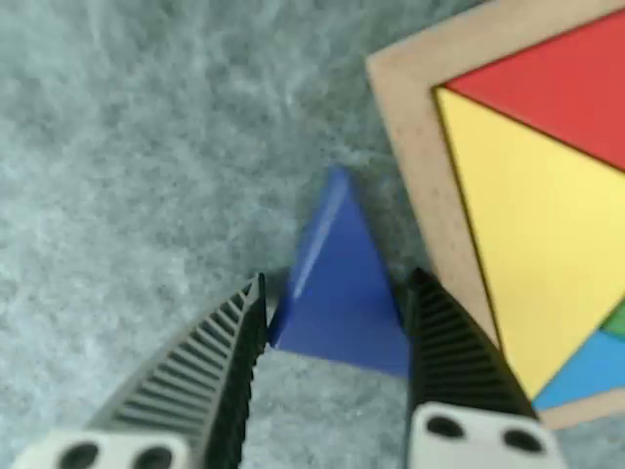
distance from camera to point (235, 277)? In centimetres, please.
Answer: That's 11.7 cm.
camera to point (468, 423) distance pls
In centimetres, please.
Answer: Its depth is about 7.4 cm.
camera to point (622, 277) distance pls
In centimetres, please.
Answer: 11.2 cm from the camera.
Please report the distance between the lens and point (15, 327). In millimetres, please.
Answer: I'd estimate 121 mm.
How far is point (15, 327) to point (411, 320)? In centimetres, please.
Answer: Around 10.6 cm, point to point.
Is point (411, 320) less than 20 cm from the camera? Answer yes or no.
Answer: yes
